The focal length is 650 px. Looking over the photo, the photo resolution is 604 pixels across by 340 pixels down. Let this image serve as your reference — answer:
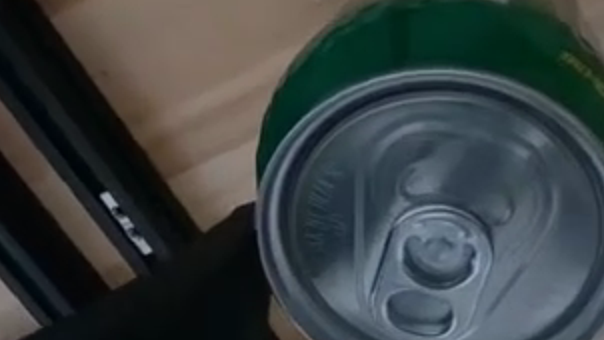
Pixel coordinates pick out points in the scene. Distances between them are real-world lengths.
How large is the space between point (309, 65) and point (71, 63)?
16.5 centimetres

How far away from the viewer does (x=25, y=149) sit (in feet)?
0.88

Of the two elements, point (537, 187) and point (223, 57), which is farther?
point (223, 57)

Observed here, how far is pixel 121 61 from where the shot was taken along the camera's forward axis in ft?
0.78

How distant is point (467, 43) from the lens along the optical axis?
8.5 cm

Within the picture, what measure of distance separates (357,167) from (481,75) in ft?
0.07

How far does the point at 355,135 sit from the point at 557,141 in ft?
0.09

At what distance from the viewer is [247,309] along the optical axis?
0.09 meters

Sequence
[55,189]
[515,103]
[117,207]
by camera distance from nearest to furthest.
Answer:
[515,103]
[117,207]
[55,189]

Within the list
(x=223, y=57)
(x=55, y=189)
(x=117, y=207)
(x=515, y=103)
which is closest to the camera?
(x=515, y=103)

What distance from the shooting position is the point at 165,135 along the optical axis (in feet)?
0.81

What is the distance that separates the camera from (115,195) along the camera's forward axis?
0.798 ft

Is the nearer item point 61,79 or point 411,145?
point 411,145

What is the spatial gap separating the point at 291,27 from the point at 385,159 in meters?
0.13

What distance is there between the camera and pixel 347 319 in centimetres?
10.2

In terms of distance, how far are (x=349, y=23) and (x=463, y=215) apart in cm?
3.3

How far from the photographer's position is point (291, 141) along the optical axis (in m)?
0.09

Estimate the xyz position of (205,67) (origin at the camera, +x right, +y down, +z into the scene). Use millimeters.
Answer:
(-32, -36, 229)

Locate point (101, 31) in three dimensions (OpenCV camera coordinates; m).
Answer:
(-0.068, -0.048, 0.233)

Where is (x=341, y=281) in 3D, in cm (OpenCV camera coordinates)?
(0.6, 1.7, 10.0)

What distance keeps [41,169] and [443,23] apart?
0.22 m

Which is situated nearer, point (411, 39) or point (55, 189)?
point (411, 39)

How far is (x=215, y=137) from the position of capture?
0.24 metres
